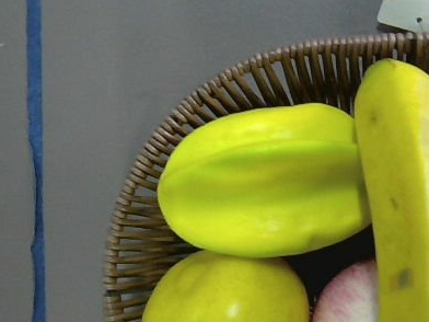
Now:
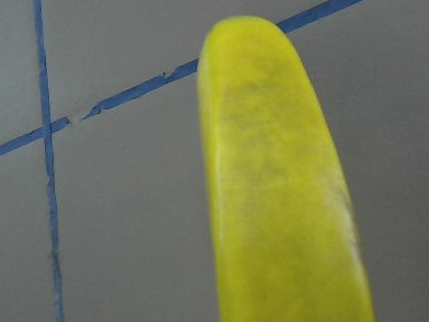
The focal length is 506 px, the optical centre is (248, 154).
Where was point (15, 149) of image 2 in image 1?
out of view
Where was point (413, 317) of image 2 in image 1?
out of view
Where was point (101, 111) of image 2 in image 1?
out of view
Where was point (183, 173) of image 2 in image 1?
out of view
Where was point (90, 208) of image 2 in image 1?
out of view
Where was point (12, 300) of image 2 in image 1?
out of view
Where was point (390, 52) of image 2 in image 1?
out of view
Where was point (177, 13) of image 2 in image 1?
out of view
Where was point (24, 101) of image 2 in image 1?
out of view
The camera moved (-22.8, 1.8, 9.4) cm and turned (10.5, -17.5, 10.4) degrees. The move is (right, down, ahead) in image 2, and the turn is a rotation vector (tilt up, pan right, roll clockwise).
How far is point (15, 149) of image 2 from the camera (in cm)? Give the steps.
Same point in image 1: out of view, so can't triangulate
Estimated depth ≈ 45.7 cm
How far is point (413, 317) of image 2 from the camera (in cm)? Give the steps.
Same point in image 1: out of view, so can't triangulate
Estimated depth ≈ 27.9 cm
